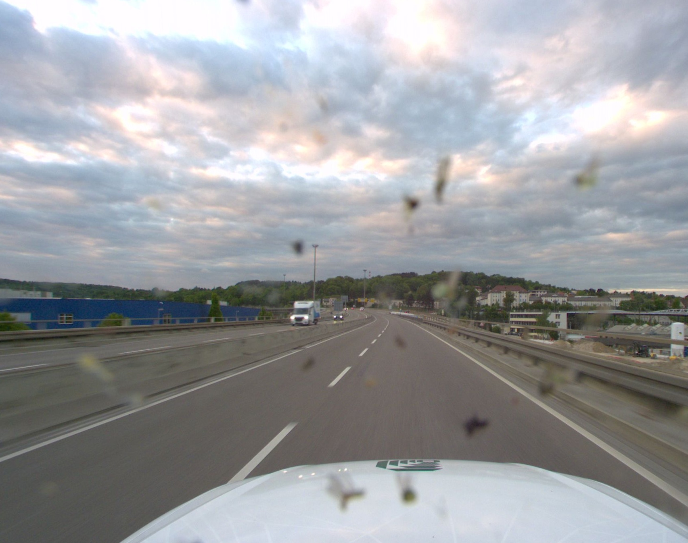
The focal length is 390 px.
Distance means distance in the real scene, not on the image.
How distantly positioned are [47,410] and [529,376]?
845 cm

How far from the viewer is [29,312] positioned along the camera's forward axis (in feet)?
295

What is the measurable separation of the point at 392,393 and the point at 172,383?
4920 millimetres

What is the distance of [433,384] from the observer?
795 cm

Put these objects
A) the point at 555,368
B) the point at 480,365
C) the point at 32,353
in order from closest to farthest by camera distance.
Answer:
1. the point at 555,368
2. the point at 480,365
3. the point at 32,353

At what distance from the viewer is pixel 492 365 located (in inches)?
413

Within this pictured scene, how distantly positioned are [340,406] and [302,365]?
5.98 meters

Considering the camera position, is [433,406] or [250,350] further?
[250,350]

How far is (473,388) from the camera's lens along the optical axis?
291 inches

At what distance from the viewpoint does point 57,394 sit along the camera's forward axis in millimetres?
6907

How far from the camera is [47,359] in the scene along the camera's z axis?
14.1m

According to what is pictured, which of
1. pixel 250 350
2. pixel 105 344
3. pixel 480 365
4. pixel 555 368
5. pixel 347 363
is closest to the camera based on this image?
pixel 555 368

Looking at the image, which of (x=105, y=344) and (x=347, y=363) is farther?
(x=105, y=344)

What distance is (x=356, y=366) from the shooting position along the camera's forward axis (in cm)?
1137

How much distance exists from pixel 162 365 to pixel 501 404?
7.65m

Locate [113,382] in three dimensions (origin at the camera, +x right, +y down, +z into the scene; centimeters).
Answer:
(-433, 215, 810)

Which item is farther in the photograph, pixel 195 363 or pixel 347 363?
pixel 347 363

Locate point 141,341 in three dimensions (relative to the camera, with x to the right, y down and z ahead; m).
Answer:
(-10.57, 3.81, 22.56)

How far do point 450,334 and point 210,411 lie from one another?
19.5 m

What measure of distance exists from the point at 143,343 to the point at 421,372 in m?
17.0

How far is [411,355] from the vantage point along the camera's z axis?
13859mm

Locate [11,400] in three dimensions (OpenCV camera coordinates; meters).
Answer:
(-4.63, 1.84, 6.18)

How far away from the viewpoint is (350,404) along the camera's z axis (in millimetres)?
6575
